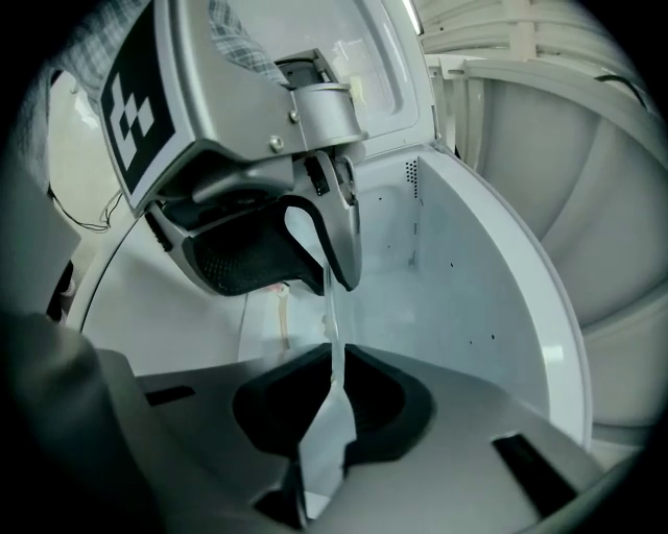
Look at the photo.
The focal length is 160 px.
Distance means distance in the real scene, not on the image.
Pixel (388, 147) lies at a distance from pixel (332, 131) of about 112 mm.
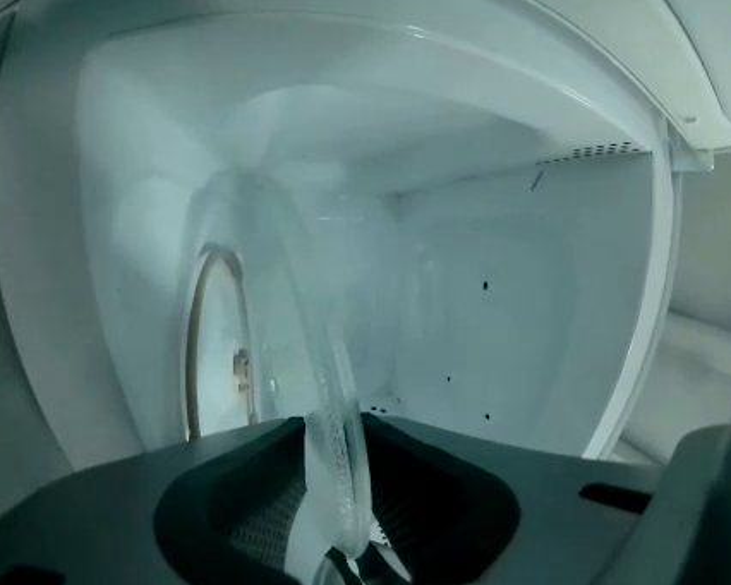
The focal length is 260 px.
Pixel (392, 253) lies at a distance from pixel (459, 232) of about 93 mm.
